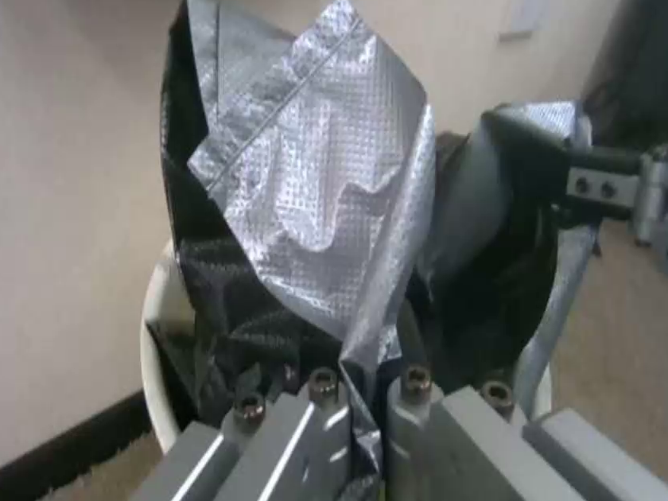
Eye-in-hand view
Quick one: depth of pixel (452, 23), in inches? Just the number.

18.4

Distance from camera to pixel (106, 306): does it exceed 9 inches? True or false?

true

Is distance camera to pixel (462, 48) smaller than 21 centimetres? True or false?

false

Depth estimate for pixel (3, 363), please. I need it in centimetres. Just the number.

32.8

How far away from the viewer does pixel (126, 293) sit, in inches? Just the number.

14.7

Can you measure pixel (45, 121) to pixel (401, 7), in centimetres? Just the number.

33.1

